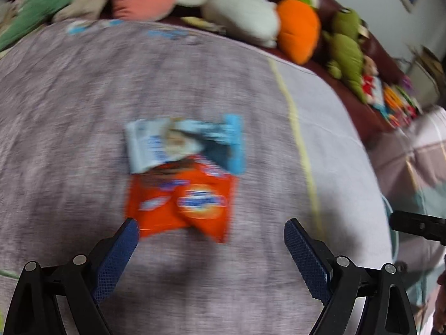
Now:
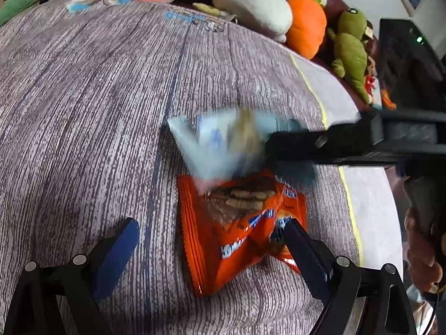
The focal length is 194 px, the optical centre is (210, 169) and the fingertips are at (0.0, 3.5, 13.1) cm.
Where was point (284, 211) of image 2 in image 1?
[206, 185]
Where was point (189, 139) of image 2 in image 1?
[136, 136]
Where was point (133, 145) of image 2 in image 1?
[107, 140]
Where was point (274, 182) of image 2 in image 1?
[195, 162]
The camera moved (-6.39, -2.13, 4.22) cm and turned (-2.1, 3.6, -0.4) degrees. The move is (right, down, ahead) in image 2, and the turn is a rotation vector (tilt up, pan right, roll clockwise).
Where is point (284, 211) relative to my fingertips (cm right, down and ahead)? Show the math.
Match in image 1: (206, 185)
Lens distortion: small
With the camera's turn undone = (206, 185) rotated by (2.1, -3.6, 0.4) degrees = (194, 178)
Disparity in x = 194 − 284 = -90 px
Pixels from centre = 194 − 210 = -16 px
Depth = (focal length × move right − pixels from centre × move ahead) / disparity = (194 × (-6.39) − (-16) × 4.22) / (-90) = (-1239.66 − (-67.52)) / (-90) = -1172.14 / (-90) = 13.0 cm
Right of the camera ≈ 5.4 cm
Down from the camera ≈ 3.0 cm
Offset = (right, down, depth) − fingertips = (5.4, 3.0, 13.0) − (0.0, 3.5, 13.1) = (5.4, -0.5, -0.1) cm
Between the fingers? no
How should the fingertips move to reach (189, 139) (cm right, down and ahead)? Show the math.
Match in image 1: (136, 136)
Lens distortion: too large to triangulate
Depth by eye ≈ 12.8 cm
Right of the camera = (x − centre x) × depth / focal length = (189 − 210) × 12.8 / 194 = -1.4 cm
Down from the camera = (y − centre y) × depth / focal length = (139 − 169) × 12.8 / 194 = -2.0 cm
Offset = (right, down, depth) − fingertips = (-1.4, -2.0, 12.8) − (0.0, 3.5, 13.1) = (-1.4, -5.5, -0.3) cm
Between the fingers? no
